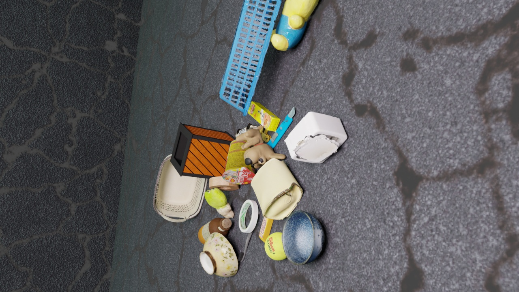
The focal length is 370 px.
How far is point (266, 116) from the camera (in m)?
1.07
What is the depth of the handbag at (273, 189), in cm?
92.5
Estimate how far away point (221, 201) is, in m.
1.15
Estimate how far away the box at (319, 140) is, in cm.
79.3
